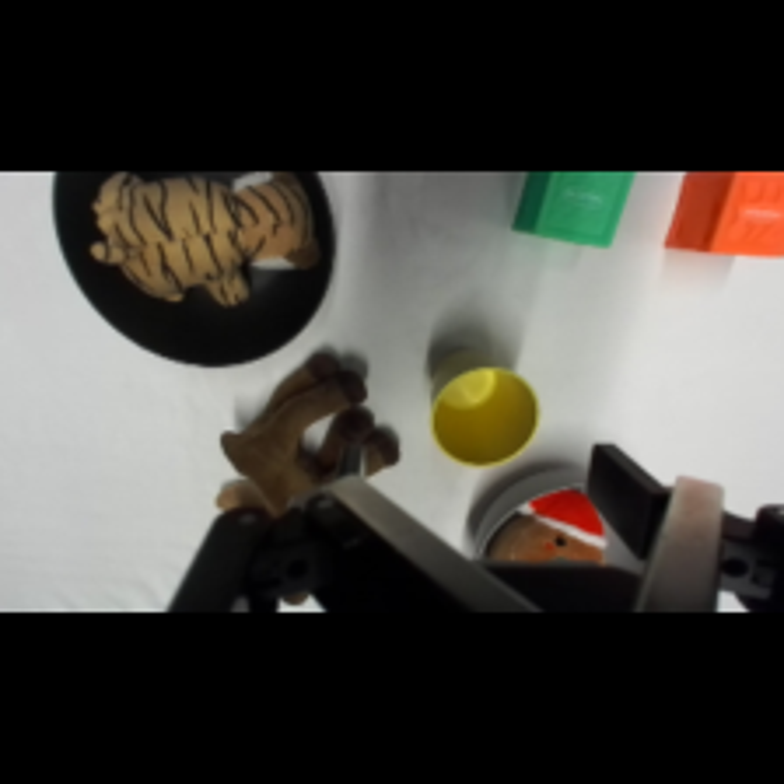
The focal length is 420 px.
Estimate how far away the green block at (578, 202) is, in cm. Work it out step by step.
Real span ~ 6.6 cm
Edge pixels: (527, 191), (622, 212)
Apparent span = sqrt((622 - 527)**2 + (212 - 191)**2) = 97 px
Distance from the camera = focal length * real span / apparent span = 420 * 6.6 / 97 = 28.6 cm
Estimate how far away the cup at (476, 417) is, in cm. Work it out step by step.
Real span ~ 8.6 cm
Edge pixels: (452, 458), (506, 368)
Apparent span = sqrt((506 - 452)**2 + (458 - 368)**2) = 105 px
Distance from the camera = focal length * real span / apparent span = 420 * 8.6 / 105 = 34.4 cm
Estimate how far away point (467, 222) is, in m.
0.336
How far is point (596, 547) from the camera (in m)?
0.390
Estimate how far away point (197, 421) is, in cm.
38.7
